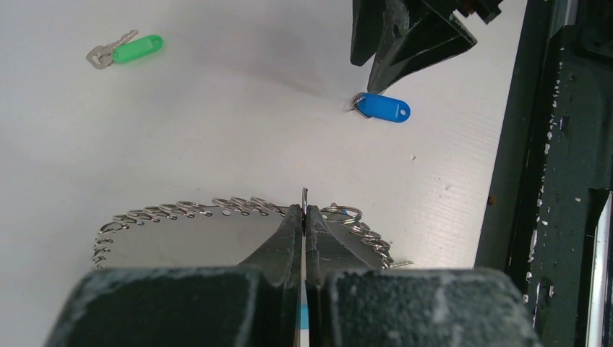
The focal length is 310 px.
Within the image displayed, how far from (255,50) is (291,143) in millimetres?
103

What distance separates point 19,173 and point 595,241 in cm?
47.9

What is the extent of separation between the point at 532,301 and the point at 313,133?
0.218 m

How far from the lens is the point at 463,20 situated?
319mm

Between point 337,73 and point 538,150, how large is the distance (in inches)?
7.79

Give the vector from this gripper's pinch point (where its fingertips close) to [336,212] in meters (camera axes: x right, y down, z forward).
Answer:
(0.024, 0.012, 0.104)

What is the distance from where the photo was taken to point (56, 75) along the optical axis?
0.287m

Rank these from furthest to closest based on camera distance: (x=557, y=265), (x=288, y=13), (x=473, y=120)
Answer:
1. (x=288, y=13)
2. (x=473, y=120)
3. (x=557, y=265)

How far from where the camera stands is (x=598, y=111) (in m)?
0.288

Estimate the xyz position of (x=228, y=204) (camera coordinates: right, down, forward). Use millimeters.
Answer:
(-66, 23, 254)

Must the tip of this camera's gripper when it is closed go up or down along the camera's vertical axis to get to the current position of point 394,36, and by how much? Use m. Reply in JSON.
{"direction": "up", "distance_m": 0.102}

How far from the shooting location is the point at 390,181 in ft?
0.869

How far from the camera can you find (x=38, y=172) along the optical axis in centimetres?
25.9

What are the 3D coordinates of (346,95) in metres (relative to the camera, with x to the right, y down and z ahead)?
(0.035, -0.075, 0.289)

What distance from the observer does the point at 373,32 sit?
0.226 meters

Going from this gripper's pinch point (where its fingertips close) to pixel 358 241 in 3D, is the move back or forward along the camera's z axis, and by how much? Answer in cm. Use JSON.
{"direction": "forward", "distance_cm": 9.5}

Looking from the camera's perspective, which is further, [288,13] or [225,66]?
[288,13]

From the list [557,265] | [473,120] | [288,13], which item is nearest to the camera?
[557,265]

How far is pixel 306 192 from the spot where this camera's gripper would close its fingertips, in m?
0.112

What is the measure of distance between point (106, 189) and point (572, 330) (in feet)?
1.248

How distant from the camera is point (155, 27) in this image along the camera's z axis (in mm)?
306

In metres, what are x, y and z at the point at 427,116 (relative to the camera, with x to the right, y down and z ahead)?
(0.108, -0.054, 0.285)

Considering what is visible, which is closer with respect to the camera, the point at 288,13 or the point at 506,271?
the point at 506,271

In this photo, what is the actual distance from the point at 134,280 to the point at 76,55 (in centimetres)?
35.4

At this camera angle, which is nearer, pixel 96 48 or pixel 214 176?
pixel 214 176

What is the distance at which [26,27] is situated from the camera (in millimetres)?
302

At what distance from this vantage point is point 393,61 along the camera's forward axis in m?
0.215
